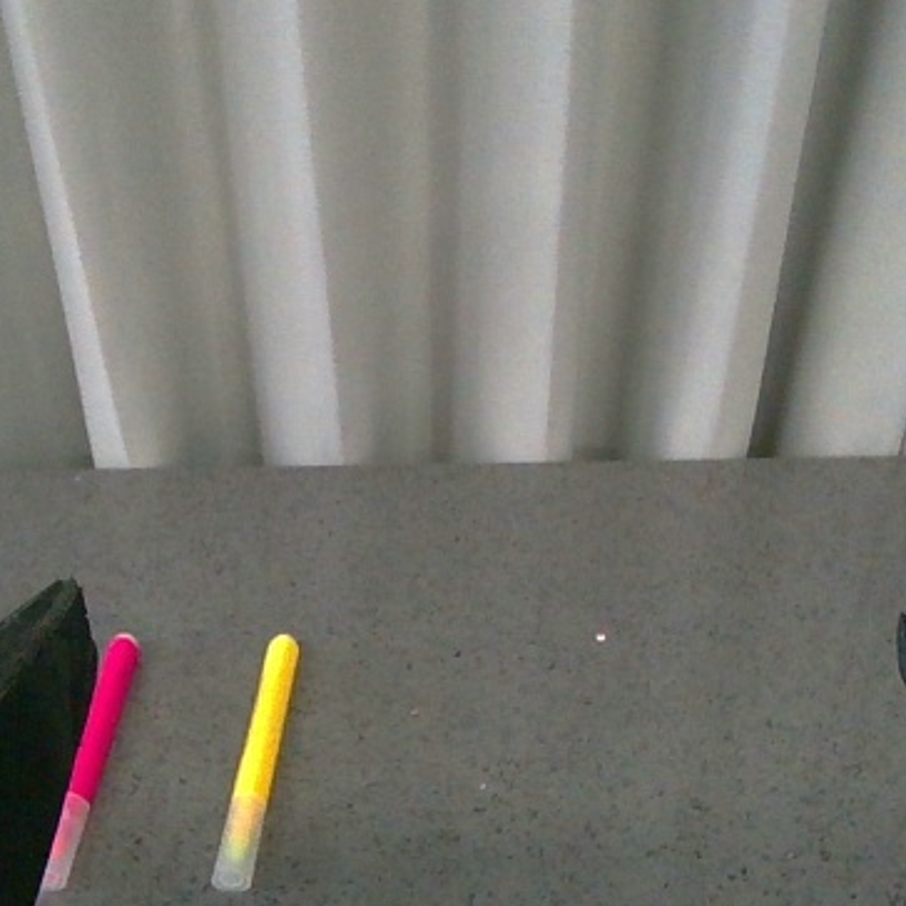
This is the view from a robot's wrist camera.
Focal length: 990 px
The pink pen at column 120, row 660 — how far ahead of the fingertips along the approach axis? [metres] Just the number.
0.284
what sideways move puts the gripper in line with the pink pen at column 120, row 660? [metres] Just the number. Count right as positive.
-0.149
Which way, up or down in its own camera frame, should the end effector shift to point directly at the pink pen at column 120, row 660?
down
